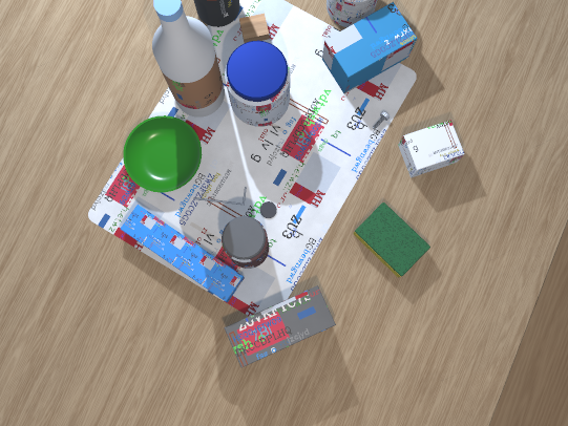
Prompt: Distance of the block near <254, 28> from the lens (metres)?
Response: 1.06

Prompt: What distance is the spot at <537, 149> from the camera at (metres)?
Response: 1.05

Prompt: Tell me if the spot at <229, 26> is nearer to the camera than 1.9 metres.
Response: Yep.

